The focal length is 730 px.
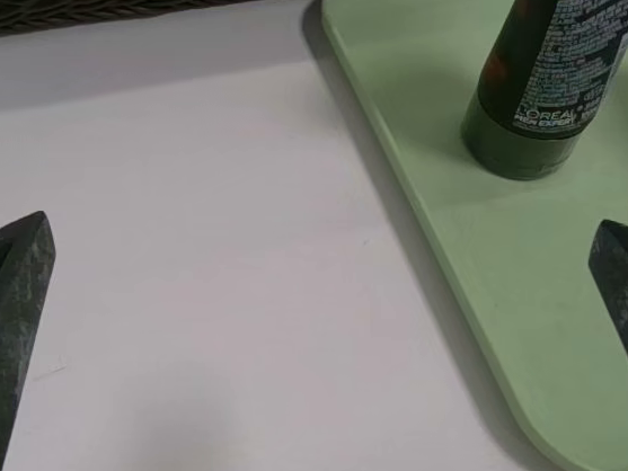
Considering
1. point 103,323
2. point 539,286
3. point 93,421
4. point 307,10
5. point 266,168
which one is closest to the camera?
point 93,421

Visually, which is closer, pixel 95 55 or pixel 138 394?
pixel 138 394

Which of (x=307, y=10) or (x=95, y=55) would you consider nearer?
(x=95, y=55)

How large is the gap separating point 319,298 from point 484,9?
197 millimetres

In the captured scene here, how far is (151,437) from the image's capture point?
0.766 ft

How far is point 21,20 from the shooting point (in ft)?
1.087

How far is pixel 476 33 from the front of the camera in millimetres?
371

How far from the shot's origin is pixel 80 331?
0.826 ft

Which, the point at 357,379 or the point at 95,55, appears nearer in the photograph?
the point at 357,379

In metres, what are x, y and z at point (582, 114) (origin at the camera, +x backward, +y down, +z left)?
(-0.291, -0.047, -0.103)

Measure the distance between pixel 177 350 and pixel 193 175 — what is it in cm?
8.1

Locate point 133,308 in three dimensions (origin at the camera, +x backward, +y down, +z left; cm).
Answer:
(-26.1, 2.7, 6.6)

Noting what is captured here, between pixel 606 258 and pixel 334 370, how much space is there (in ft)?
0.480

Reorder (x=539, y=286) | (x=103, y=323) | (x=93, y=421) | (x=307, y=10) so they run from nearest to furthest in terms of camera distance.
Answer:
(x=93, y=421)
(x=103, y=323)
(x=539, y=286)
(x=307, y=10)

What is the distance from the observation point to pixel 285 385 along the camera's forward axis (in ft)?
0.821

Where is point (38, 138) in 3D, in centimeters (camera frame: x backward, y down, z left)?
(-30.2, -4.1, 11.7)

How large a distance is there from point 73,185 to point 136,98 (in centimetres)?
5.5

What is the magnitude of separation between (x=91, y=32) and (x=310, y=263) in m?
0.163

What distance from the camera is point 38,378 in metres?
0.240

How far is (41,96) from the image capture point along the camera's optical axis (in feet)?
1.036

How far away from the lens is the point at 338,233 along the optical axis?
0.292 meters

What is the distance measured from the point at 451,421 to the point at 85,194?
165 mm

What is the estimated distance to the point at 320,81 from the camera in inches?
13.48
